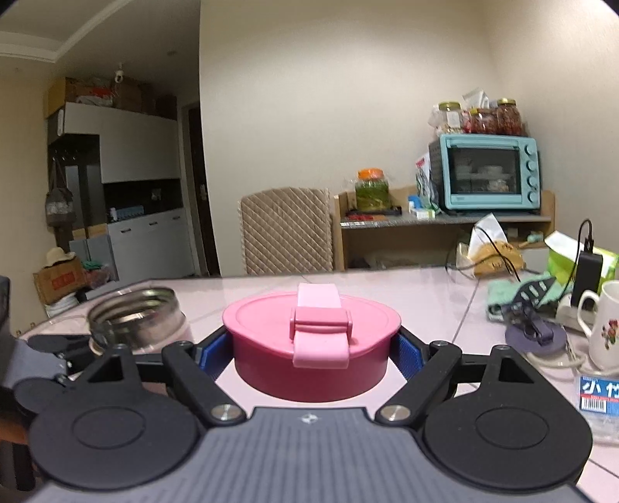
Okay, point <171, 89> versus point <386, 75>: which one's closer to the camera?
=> point <386, 75>
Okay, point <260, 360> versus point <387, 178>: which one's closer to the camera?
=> point <260, 360>
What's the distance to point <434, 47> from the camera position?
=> around 1.05m
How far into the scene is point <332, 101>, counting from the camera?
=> around 1.23m
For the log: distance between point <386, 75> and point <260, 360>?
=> around 1.44m
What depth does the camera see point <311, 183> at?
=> around 1.35m
